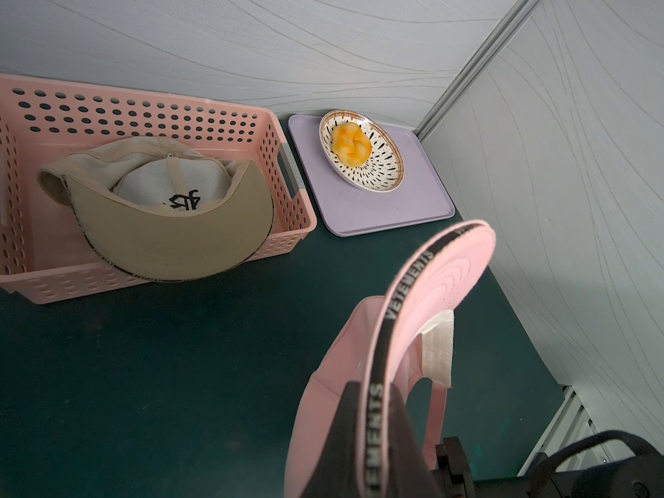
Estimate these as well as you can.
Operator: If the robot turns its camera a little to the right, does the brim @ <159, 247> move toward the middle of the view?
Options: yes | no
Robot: no
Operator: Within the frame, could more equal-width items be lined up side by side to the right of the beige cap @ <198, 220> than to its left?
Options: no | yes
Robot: yes
